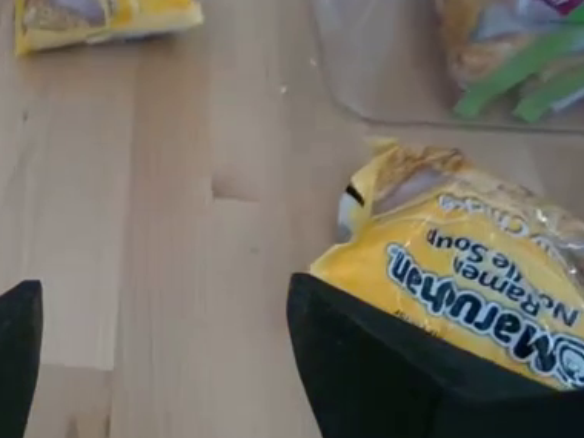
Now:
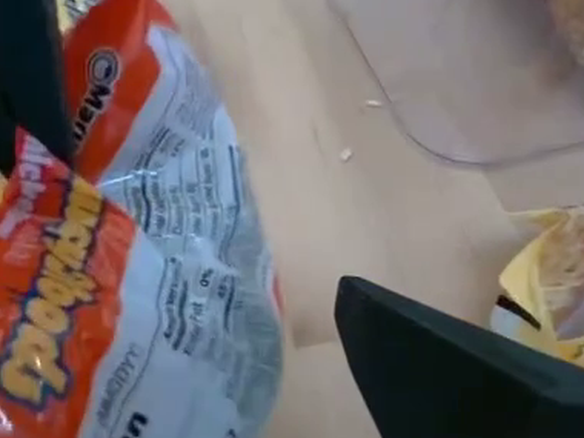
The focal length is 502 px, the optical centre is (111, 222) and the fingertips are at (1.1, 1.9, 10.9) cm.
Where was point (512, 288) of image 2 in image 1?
[357, 185]
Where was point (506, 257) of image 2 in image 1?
[358, 167]
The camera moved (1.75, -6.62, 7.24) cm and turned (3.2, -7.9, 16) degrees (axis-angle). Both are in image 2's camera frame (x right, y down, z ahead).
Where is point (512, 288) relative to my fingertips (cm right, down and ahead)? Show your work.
Same point in image 1: (357, 185)
Lens distortion: small
With the camera's turn undone = (357, 185) rotated by (-3.2, 7.9, -16) degrees = (429, 130)
Shift in y = 130 - 288 = -158 px
Pixels from centre = 130 - 222 = -92 px
Depth = (focal length * move down - pixels from centre * move ahead) / shift = (502 * (-6.62) - (-92) * 7.24) / (-158) = (-3323.24 - (-666.08)) / (-158) = -2657.16 / (-158) = 16.8 cm
Right of the camera ~ 13.6 cm
Down from the camera ~ 2.2 cm
Offset = (right, down, depth) - fingertips = (13.6, 2.2, 16.8) - (1.1, 1.9, 10.9) = (12.5, 0.3, 5.9) cm
Between the fingers? no
